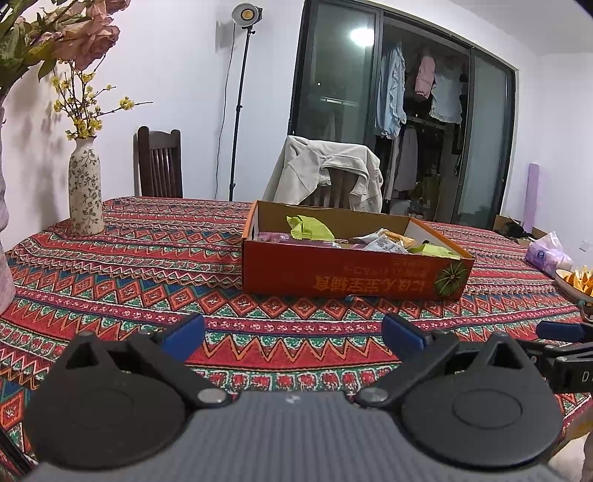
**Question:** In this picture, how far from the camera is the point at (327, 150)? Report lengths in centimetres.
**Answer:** Around 129.4 centimetres.

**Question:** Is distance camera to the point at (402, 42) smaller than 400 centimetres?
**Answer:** Yes.

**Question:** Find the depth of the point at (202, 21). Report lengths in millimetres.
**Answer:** Around 1108 millimetres.

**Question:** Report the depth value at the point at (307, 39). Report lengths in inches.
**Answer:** Around 68.2 inches.

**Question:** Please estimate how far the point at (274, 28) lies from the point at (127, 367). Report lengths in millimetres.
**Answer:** Around 2245 millimetres.

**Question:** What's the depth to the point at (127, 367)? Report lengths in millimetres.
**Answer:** Around 78 millimetres.

